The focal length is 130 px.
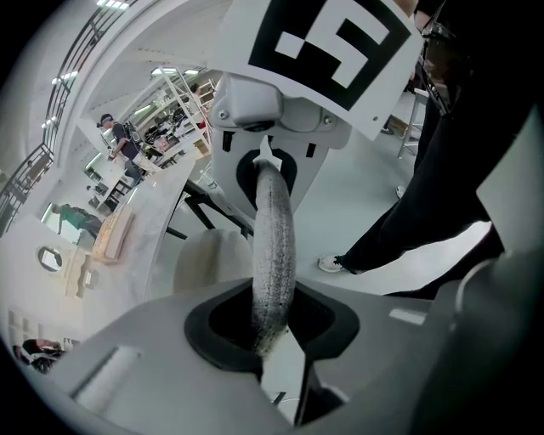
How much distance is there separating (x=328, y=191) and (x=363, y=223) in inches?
16.60

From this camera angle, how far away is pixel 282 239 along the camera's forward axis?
0.093m

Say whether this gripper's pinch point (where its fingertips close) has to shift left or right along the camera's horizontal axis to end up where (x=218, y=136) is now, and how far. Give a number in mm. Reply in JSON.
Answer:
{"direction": "left", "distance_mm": 45}

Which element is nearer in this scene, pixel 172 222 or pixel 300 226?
pixel 300 226

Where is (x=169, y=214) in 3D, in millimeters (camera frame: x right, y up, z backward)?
(-216, 1, -240)

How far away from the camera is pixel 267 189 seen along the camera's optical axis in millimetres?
109

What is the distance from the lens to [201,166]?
6.583ft

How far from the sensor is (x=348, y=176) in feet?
3.699

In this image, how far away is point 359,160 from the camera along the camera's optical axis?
1.174 meters

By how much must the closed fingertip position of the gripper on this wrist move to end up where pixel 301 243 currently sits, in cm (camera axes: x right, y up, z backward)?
(24.3, -16.5, -83.8)

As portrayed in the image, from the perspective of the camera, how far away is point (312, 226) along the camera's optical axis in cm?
99.9

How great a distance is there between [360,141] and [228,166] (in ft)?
6.490

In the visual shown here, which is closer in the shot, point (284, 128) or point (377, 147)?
point (284, 128)

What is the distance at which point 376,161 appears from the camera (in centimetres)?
109.2

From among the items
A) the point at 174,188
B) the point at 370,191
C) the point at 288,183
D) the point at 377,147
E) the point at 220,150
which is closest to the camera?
the point at 220,150

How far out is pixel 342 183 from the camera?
1.113 meters

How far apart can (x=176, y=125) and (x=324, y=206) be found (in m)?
2.510

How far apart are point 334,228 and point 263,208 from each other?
3.197ft

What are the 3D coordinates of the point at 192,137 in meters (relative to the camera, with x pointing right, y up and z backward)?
(-1.459, 1.500, -2.039)

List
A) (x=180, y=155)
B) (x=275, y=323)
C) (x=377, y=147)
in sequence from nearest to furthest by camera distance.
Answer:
(x=275, y=323) < (x=377, y=147) < (x=180, y=155)

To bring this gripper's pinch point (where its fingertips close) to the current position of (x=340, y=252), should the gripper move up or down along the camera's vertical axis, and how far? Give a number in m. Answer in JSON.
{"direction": "down", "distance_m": 0.214}

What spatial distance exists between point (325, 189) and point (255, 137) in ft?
3.940

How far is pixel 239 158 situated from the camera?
0.319ft

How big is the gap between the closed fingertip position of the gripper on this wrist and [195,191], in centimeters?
43.4

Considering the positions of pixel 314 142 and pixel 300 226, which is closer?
pixel 314 142

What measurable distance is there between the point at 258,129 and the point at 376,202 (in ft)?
4.039

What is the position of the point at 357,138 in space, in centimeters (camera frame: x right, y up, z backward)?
(121.1, 104.8, -138.5)
